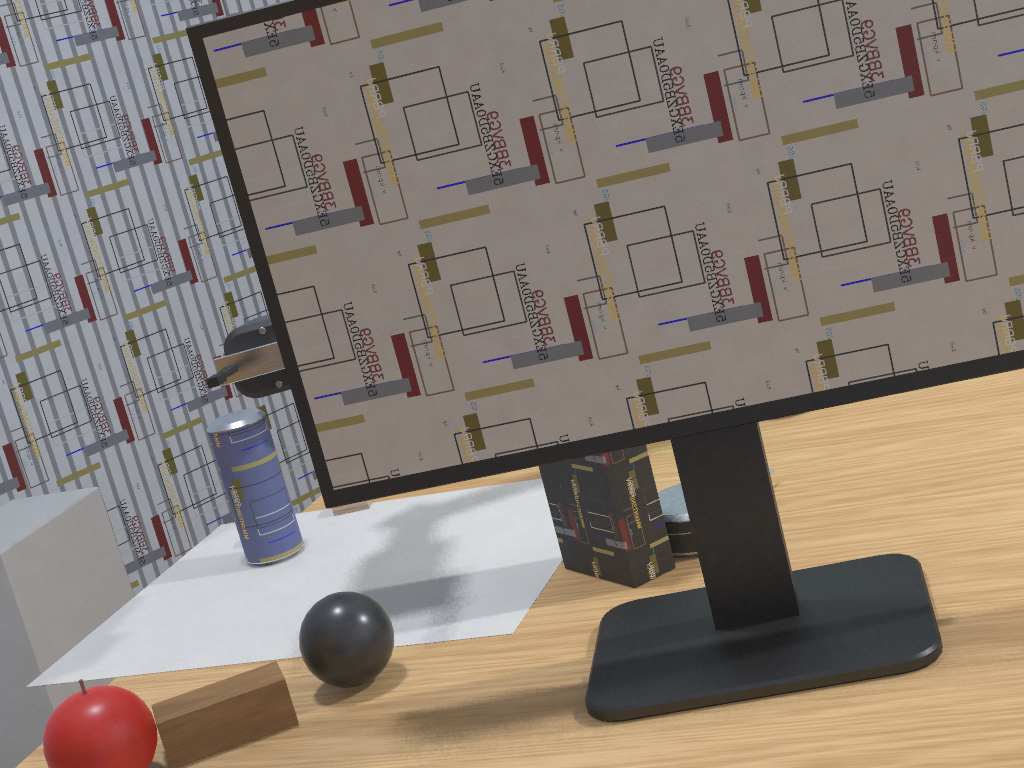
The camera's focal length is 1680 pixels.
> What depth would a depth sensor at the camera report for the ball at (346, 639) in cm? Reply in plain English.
It's about 114.3 cm away.
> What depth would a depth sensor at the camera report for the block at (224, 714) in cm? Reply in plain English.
It's about 112.3 cm away.
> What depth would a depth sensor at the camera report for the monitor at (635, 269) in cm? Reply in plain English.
It's about 102.4 cm away.
